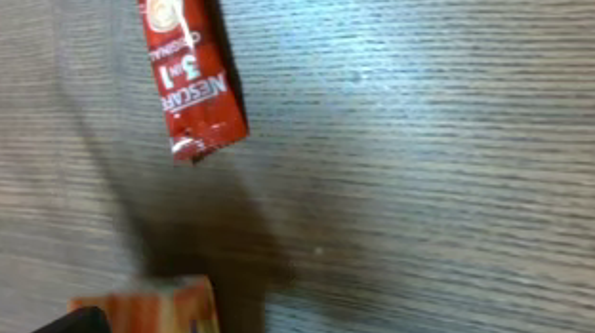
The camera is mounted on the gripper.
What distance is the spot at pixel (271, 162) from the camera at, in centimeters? ~22.1 cm
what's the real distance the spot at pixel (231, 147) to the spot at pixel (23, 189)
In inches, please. ~4.9 in
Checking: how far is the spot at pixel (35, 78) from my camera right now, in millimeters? ~293 mm
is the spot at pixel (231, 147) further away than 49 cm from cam no
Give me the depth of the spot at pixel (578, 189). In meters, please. ~0.159 m
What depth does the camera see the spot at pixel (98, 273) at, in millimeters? ~281 mm
